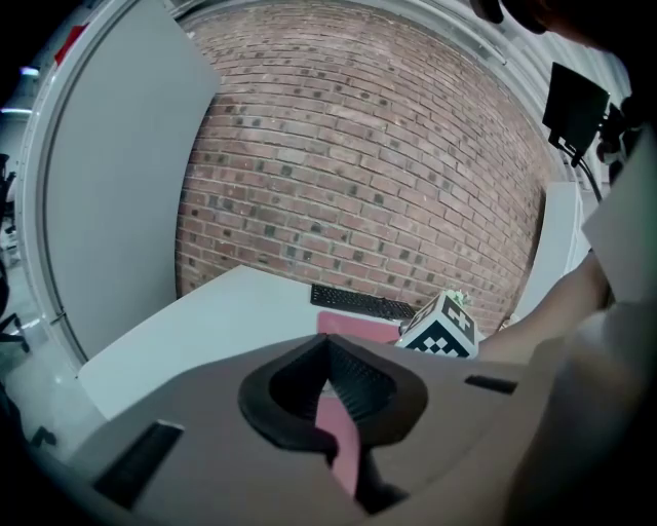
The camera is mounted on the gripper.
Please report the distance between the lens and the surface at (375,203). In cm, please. The camera is 55.6 centimeters from the surface at (375,203).
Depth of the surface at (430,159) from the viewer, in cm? It's 50.9 centimeters away.
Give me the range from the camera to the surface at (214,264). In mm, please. Close to 593 millimeters.
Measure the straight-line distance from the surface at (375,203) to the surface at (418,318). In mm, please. Somewhere around 491 millimeters.
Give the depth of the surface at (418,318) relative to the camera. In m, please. The surface at (418,318) sits about 0.162 meters away.
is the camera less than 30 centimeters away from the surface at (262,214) no
